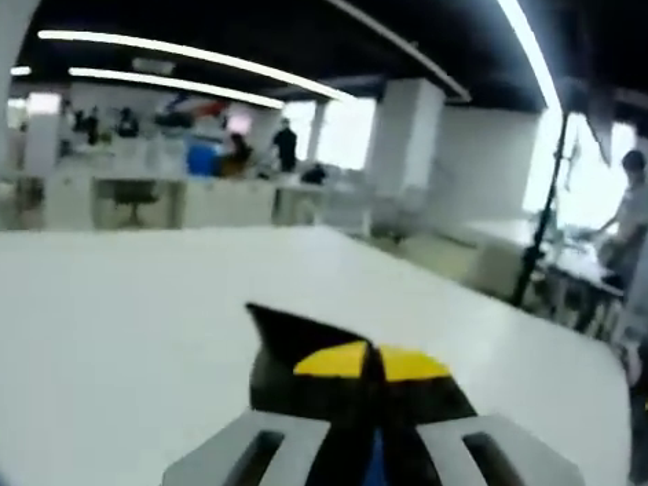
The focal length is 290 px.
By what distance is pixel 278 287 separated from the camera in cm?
63.6

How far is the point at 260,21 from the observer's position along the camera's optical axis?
316.6cm

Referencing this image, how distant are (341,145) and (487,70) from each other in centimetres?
351.8

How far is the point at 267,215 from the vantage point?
2504mm

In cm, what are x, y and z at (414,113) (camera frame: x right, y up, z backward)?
(131.3, 192.9, -390.4)

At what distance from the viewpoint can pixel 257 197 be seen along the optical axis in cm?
238.6

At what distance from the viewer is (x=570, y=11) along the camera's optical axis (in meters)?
1.296

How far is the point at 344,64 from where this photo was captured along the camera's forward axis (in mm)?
4389

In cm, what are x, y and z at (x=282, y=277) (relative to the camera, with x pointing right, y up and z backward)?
(-9.9, -8.2, -69.1)

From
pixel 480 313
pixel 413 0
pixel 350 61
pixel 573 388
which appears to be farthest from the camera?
pixel 350 61

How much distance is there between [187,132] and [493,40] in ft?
19.491

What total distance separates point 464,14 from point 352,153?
3862 millimetres

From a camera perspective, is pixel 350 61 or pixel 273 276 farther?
pixel 350 61

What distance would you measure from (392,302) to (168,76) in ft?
22.640

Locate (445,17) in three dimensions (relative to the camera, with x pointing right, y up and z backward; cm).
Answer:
(126.2, 254.4, -235.4)

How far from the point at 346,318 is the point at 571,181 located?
154.6cm

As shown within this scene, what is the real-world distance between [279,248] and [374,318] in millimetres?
411

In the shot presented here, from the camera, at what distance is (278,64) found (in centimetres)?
471.8

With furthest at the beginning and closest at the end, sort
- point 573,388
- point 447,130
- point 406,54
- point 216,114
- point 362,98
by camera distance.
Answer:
point 216,114 → point 362,98 → point 447,130 → point 406,54 → point 573,388

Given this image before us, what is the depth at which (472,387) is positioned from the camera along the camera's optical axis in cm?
36.9

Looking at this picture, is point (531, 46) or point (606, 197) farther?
point (606, 197)

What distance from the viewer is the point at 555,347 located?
0.460 m
